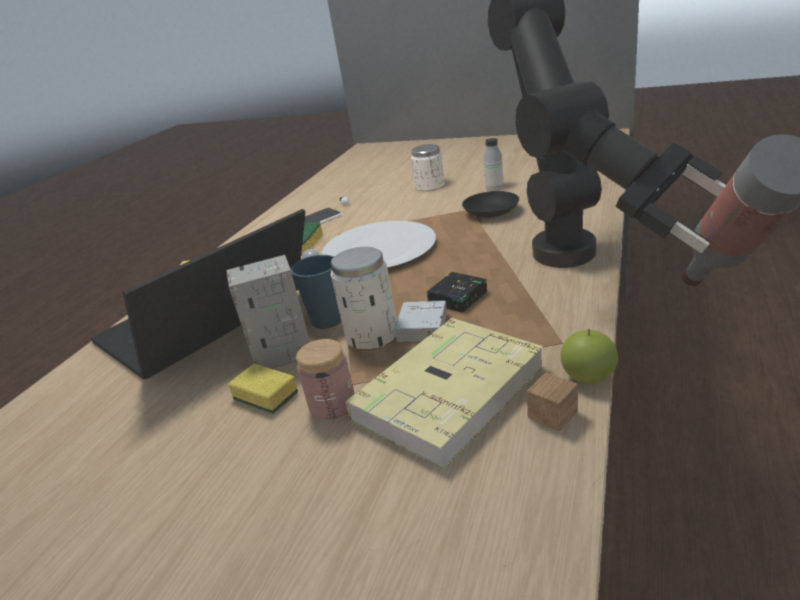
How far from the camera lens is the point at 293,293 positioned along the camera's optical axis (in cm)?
89.4

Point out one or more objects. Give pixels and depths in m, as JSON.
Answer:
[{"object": "block", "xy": [552, 401], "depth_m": 0.709}, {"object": "box", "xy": [458, 291], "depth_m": 1.013}]

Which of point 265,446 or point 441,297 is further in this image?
point 441,297

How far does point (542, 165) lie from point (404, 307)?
360 millimetres

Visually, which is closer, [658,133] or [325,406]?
[325,406]

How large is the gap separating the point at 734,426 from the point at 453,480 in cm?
115.2

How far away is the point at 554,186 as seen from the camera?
3.342ft

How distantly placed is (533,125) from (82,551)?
79.9 centimetres

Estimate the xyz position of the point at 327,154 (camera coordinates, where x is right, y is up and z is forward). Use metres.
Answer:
(-0.561, 1.125, 4.508)

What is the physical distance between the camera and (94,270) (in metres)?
3.111

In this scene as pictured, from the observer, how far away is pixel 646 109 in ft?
14.052

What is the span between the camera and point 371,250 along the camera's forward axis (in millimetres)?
920

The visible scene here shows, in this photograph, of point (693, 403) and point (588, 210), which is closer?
point (588, 210)

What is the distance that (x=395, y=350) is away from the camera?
0.932 meters

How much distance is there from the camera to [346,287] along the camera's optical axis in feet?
2.905

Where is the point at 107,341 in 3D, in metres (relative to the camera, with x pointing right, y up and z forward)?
(-0.541, -0.077, 1.078)

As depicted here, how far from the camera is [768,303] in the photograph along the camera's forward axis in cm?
195.1

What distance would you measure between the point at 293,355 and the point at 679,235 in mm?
595
